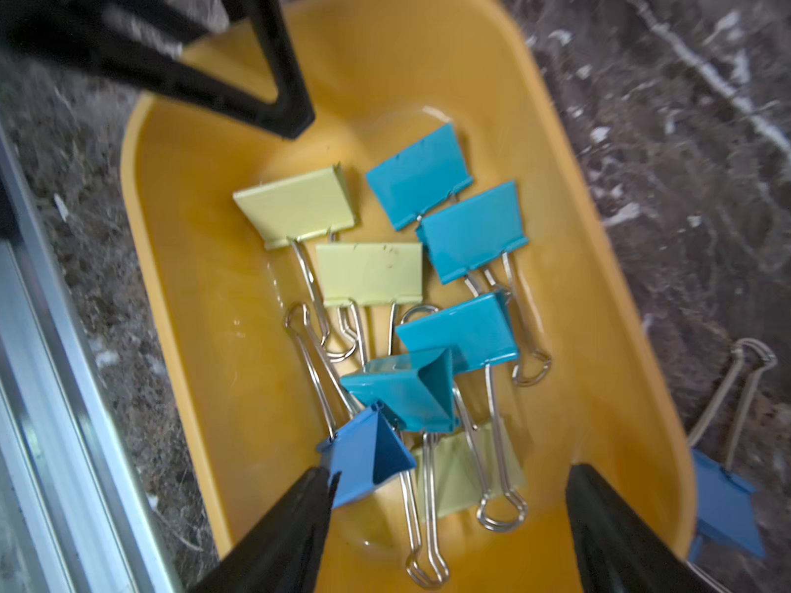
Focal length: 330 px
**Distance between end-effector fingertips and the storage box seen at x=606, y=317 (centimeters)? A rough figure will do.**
Roughly 8 cm.

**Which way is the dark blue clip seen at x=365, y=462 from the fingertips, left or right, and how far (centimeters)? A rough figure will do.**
Should be 3 cm to the left.

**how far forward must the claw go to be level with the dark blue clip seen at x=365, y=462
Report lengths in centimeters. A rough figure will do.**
Around 3 cm forward.

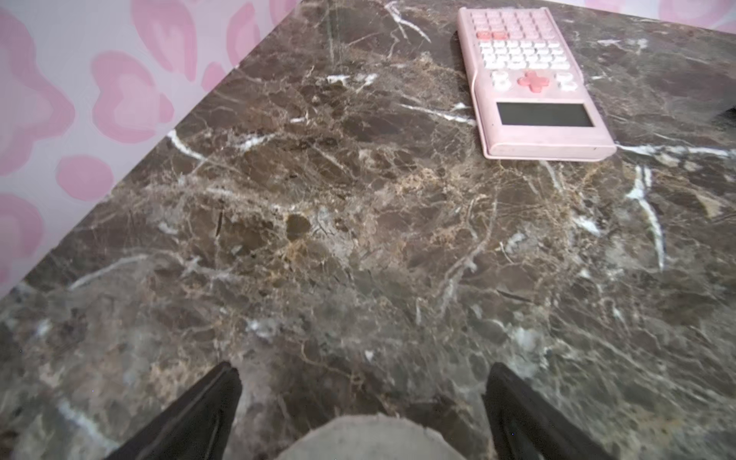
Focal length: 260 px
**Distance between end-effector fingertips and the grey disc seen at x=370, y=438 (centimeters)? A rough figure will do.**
Roughly 4 cm.

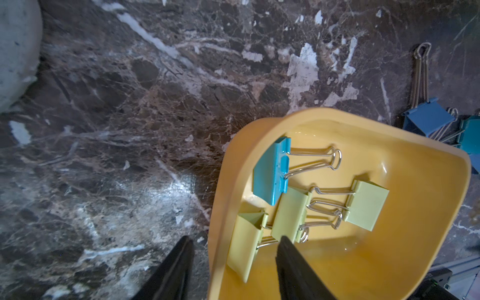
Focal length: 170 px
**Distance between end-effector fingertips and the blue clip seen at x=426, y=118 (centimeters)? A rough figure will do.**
Roughly 26 cm.

